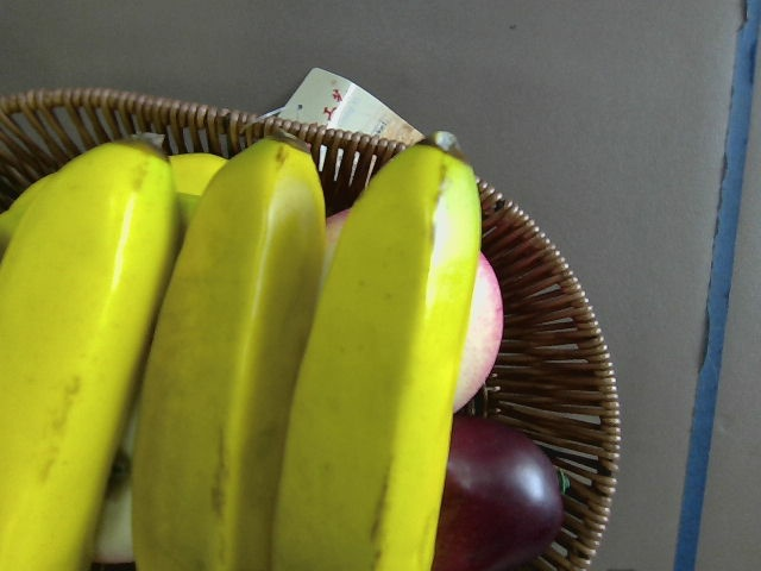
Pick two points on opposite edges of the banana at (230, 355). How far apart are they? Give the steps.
Physical size: about 3.9 cm
Endpoints: (153, 342), (296, 367)
Apparent size = sqrt((296 - 153)^2 + (367 - 342)^2) = 145 px
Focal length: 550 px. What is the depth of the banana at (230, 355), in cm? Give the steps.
Distance = focal length * physical size / apparent size = 550 * 3.9 / 145 = 14.8 cm
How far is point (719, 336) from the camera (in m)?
0.255
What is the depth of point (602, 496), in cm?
20.7
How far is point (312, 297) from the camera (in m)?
0.152
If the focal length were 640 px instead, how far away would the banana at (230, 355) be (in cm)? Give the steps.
Distance = focal length * physical size / apparent size = 640 * 3.9 / 145 = 17.2 cm
